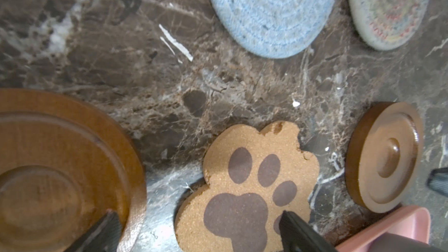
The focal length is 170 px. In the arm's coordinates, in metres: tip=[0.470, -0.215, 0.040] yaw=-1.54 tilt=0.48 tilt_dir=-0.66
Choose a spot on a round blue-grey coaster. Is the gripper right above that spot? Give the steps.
Round blue-grey coaster: at (273, 7)
Going straight down, the gripper lands at: (189, 202)
Error right in the picture ≈ 0.059 m
Error up in the picture ≈ 0.121 m
Picture right, in the arm's axes = (cos(yaw), sin(yaw)) = (cos(-1.54), sin(-1.54)) = (0.031, -1.000)
Picture up, in the arm's axes = (-sin(yaw), cos(yaw)) = (1.000, 0.031)
Move = error right × picture right + error up × picture up = 0.059 × (0.031, -1.000) + 0.121 × (1.000, 0.031) = (0.123, -0.055) m
Goal = tip + move = (0.470, -0.215) + (0.123, -0.055) = (0.593, -0.270) m
Length of the move = √(0.123² + (-0.055)²) = 0.135 m
Lined up (within 0.02 m)? 0.135 ≥ 0.02, so no
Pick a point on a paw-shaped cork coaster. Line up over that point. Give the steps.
Paw-shaped cork coaster: at (259, 174)
Going straight down, the gripper lands at: (189, 202)
Error right in the picture ≈ 0.054 m
Error up in the picture ≈ 0.011 m
Picture right, in the arm's axes = (cos(yaw), sin(yaw)) = (cos(-1.54), sin(-1.54)) = (0.031, -1.000)
Picture up, in the arm's axes = (-sin(yaw), cos(yaw)) = (1.000, 0.031)
Move = error right × picture right + error up × picture up = 0.054 × (0.031, -1.000) + 0.011 × (1.000, 0.031) = (0.013, -0.054) m
Goal = tip + move = (0.470, -0.215) + (0.013, -0.054) = (0.483, -0.269) m
Length of the move = √(0.013² + (-0.054)²) = 0.056 m
Lined up already (within 0.02 m)? 0.056 ≥ 0.02, so no
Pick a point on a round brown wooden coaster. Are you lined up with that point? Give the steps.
Round brown wooden coaster: at (384, 155)
Going straight down, the gripper lands at: (189, 202)
Error right in the picture ≈ 0.209 m
Error up in the picture ≈ 0.012 m
Picture right, in the arm's axes = (cos(yaw), sin(yaw)) = (cos(-1.54), sin(-1.54)) = (0.031, -1.000)
Picture up, in the arm's axes = (-sin(yaw), cos(yaw)) = (1.000, 0.031)
Move = error right × picture right + error up × picture up = 0.209 × (0.031, -1.000) + 0.012 × (1.000, 0.031) = (0.018, -0.209) m
Goal = tip + move = (0.470, -0.215) + (0.018, -0.209) = (0.488, -0.424) m
Length of the move = √(0.018² + (-0.209)²) = 0.210 m
Lined up (within 0.02 m)? 0.210 ≥ 0.02, so no
